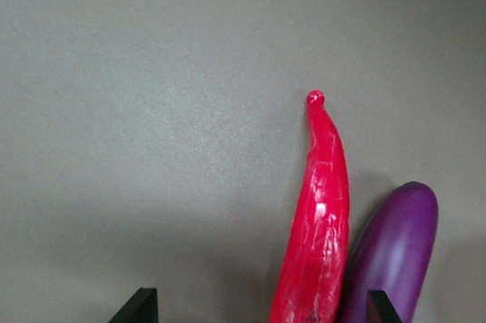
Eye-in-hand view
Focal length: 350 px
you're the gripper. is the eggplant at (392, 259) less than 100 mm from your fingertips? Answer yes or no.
Yes
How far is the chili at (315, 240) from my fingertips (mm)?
About 35 mm.
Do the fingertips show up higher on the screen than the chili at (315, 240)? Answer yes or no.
No.
